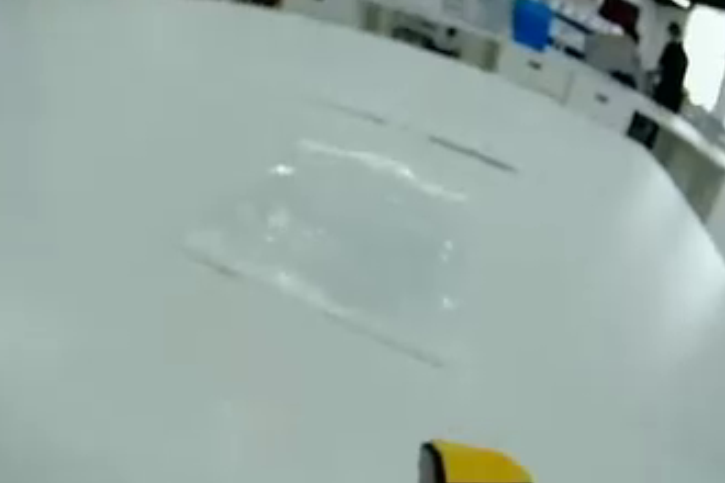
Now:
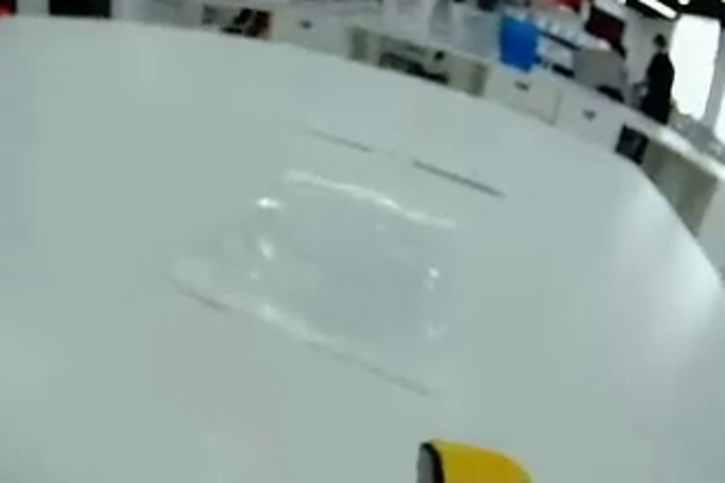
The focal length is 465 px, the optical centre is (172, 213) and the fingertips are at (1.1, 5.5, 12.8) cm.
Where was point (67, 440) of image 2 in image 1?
[74, 413]
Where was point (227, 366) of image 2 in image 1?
[240, 337]
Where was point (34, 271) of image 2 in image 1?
[41, 238]
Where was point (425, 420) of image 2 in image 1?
[436, 392]
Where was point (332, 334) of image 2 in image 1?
[348, 306]
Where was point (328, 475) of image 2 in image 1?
[340, 450]
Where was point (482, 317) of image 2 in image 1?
[495, 291]
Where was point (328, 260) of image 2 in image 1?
[343, 230]
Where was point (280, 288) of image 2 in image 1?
[295, 257]
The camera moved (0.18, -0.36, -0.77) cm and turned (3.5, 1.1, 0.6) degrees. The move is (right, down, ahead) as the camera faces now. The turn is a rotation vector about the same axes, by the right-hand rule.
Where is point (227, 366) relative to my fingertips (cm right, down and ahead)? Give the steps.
In image 1: (240, 337)
Lens distortion: small
With the camera's turn undone = (240, 337) rotated by (-3.5, -1.1, -0.6) degrees = (234, 367)
Disparity in x = 234 - 227 = 7 px, too small to triangulate
Estimated depth ≈ 23.2 cm
Right of the camera ≈ 2.9 cm
Down from the camera ≈ 8.0 cm
Offset = (right, down, depth) - fingertips = (2.9, 8.0, 23.2) - (1.1, 5.5, 12.8) = (1.8, 2.5, 10.4) cm
If I closed now, would that point be between the fingertips? no
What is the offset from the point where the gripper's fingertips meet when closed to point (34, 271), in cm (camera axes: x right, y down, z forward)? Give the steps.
In image 1: (41, 238)
Lens distortion: small
With the camera's turn undone = (41, 238) rotated by (-3.5, -1.1, -0.6) degrees = (31, 268)
Disparity in x = 31 - 34 = -3 px, too small to triangulate
Estimated depth ≈ 28.8 cm
Right of the camera ≈ -8.9 cm
Down from the camera ≈ 3.7 cm
Offset = (right, down, depth) - fingertips = (-8.9, 3.7, 28.8) - (1.1, 5.5, 12.8) = (-10.0, -1.8, 16.0) cm
If I closed now, would that point be between the fingertips? no
